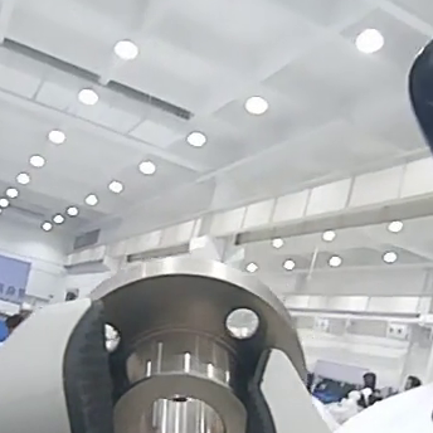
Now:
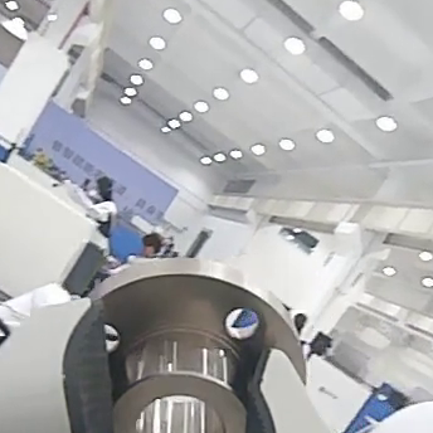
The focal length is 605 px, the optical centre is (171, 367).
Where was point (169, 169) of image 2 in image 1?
[14, 246]
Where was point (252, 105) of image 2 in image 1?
[70, 161]
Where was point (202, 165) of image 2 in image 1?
[44, 232]
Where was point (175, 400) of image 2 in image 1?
moved
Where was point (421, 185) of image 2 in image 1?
[247, 183]
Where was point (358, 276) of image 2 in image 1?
hidden
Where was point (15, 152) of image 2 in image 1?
out of view
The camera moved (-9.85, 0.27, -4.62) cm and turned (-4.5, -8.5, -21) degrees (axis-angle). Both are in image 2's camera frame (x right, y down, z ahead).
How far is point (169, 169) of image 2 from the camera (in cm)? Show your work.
Same point in image 1: (14, 246)
Lens distortion: small
Without the rotation = (14, 246) rotated by (4.5, 8.5, 21) degrees = (164, 167)
Disparity in x = 164 - 169 = -5 px, too small to triangulate
Estimated depth: about 756.2 cm
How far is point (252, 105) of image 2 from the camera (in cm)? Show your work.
Same point in image 1: (70, 161)
Lens distortion: small
Without the rotation = (70, 161) rotated by (4.5, 8.5, 21) degrees = (248, 101)
Disparity in x = 248 - 252 = -4 px, too small to triangulate
Estimated depth: about 763.7 cm
